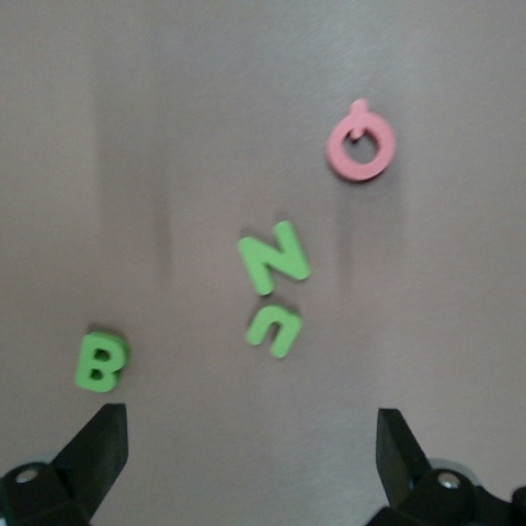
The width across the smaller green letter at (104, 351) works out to 2.5 cm.
